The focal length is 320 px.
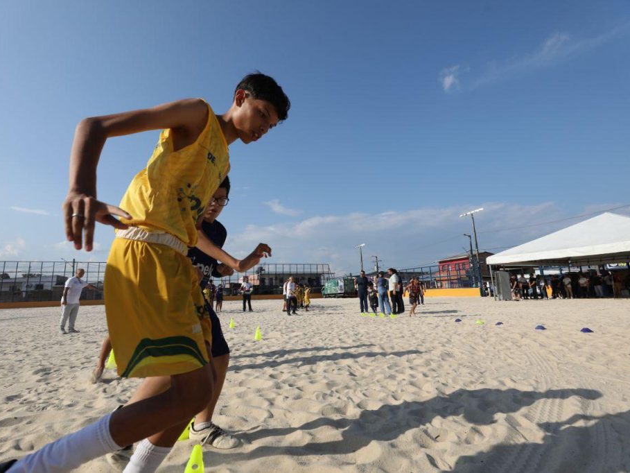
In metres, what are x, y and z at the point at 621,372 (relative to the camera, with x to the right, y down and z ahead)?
(3.46, 1.54, 3.81)

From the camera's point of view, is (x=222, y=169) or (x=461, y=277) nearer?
(x=222, y=169)

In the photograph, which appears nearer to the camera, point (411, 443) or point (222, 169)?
point (222, 169)

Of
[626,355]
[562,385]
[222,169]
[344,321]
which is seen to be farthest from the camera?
[344,321]

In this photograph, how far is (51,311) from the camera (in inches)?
821

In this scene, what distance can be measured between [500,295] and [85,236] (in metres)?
21.8

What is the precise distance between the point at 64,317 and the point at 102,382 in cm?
664

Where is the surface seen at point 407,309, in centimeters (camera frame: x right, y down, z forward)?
(449, 359, 1608)

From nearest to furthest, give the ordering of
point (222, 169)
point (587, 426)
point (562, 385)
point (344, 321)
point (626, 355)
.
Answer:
1. point (222, 169)
2. point (587, 426)
3. point (562, 385)
4. point (626, 355)
5. point (344, 321)

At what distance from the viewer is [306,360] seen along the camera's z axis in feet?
15.7

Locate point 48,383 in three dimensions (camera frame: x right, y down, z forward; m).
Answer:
(-3.08, 1.71, 3.64)

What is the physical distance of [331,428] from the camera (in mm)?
2399

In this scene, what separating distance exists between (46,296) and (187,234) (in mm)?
34920

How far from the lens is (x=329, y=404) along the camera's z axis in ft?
9.36

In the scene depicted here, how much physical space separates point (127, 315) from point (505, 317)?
11.2 metres

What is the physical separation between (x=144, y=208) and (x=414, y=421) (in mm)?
2444

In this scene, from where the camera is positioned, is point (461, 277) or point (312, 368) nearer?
point (312, 368)

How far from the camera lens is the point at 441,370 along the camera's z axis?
3.99m

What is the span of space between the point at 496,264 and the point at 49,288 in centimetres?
3510

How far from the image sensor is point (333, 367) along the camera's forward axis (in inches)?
170

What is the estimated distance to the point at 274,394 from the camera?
10.5 ft

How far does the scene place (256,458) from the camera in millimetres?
1952

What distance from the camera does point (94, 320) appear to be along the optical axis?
1298 cm
